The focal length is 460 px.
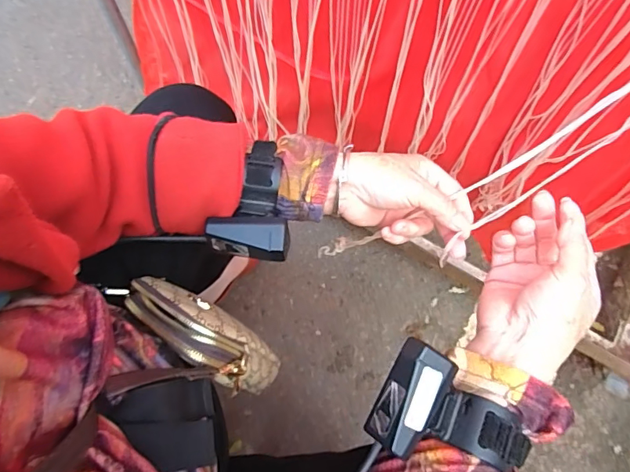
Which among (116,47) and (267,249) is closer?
(267,249)

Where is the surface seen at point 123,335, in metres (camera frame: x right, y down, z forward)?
(-0.158, 0.082, 0.370)

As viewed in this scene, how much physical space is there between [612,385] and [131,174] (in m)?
0.736

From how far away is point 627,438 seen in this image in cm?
74.6

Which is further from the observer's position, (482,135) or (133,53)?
(133,53)

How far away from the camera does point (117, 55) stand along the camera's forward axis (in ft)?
3.386

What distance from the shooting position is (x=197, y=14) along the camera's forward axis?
873 millimetres

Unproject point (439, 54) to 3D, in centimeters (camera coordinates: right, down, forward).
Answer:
(13.3, -19.6, 49.5)

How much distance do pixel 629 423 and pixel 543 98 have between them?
53.8 cm

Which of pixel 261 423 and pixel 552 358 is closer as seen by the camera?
pixel 552 358

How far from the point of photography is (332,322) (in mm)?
807

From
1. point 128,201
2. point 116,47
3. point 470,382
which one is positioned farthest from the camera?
point 116,47

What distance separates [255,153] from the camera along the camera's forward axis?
38.3 cm

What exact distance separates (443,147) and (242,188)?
33.2 cm

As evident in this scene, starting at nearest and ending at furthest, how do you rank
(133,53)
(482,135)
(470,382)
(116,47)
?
1. (470,382)
2. (482,135)
3. (133,53)
4. (116,47)

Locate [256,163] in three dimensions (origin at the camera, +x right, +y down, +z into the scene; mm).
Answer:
(-49, -61, 378)

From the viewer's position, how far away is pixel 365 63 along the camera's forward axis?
55.3 centimetres

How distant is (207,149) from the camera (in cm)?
36.8

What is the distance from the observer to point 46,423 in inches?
9.46

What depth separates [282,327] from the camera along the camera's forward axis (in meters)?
0.801

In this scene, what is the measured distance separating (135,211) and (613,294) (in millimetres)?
800

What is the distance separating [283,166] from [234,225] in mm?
64

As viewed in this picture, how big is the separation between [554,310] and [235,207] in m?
0.246
